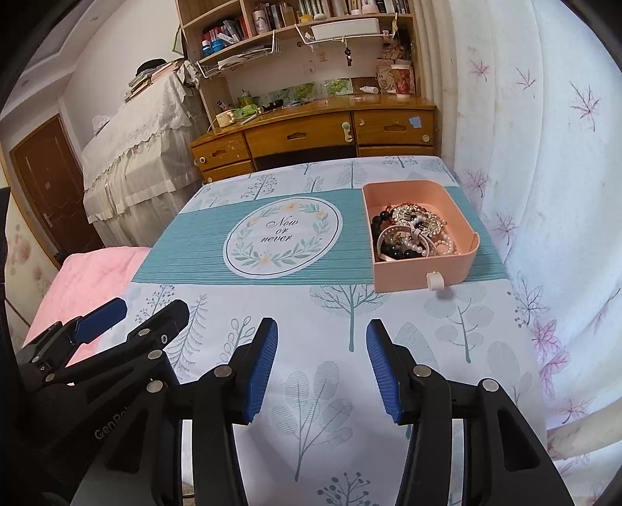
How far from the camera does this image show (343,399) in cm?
19.4

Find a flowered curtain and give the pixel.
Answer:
(544,155)

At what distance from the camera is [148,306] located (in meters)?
0.327

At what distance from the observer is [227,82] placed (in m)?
1.144

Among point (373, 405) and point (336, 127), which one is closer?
point (373, 405)

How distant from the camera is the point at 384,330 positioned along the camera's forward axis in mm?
108

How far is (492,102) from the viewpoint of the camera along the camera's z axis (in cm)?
32.7

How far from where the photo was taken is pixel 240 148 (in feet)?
3.272

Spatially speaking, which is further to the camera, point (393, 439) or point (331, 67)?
point (331, 67)

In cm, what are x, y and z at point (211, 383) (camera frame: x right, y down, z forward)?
(-3.7, 3.9, 6.8)

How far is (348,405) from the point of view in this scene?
0.189 metres

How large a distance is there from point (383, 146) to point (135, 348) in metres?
1.037

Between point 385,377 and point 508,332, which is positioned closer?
point 385,377

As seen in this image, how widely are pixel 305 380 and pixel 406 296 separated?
142 millimetres

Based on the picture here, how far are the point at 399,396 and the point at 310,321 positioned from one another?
196 mm

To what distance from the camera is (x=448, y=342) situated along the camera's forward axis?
0.208 m

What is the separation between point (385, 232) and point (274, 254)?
163 mm

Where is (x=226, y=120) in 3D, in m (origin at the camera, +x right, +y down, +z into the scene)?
(-0.503, -0.780, 1.015)

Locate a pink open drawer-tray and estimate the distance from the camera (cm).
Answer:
(460,219), 27.0 cm
